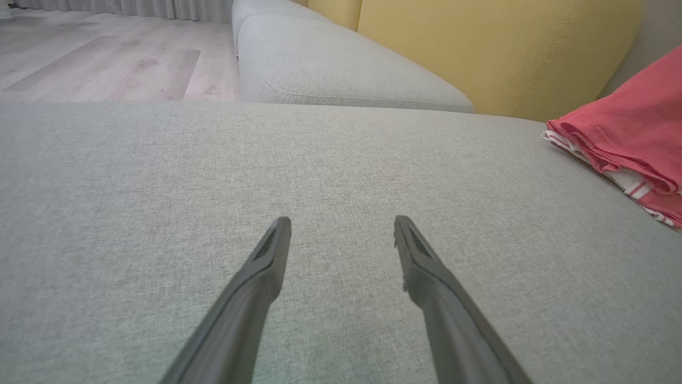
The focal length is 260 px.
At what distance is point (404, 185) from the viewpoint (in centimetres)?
21.3

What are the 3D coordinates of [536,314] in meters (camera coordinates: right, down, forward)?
(0.114, 0.065, 0.147)

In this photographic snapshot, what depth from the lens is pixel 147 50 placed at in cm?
168.8

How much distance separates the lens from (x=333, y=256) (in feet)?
0.49

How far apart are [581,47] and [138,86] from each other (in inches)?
65.89

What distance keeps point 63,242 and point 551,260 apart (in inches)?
11.79

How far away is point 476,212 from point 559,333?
0.301 ft

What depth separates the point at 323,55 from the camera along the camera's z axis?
25.39 inches

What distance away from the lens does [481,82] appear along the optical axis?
0.70m

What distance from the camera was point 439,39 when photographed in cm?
83.4

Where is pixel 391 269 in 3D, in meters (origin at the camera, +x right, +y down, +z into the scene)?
(0.029, 0.038, 0.151)

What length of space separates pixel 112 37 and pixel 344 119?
254.5 centimetres

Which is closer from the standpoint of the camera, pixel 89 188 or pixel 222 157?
pixel 89 188

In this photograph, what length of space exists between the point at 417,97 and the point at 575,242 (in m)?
0.47

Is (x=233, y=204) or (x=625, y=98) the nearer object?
(x=233, y=204)

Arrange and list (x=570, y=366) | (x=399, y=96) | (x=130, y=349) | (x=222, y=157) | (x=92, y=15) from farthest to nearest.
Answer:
(x=92, y=15), (x=399, y=96), (x=222, y=157), (x=570, y=366), (x=130, y=349)

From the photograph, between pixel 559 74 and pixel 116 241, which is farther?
pixel 559 74

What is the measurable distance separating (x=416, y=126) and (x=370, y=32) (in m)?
1.21

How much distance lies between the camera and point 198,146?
21.2cm

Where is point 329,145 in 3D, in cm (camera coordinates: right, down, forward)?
(-1.1, -5.5, 24.5)

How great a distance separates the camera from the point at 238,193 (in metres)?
0.17

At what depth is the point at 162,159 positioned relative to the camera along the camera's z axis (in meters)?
0.19

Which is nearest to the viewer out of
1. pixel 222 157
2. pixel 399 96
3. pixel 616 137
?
pixel 222 157
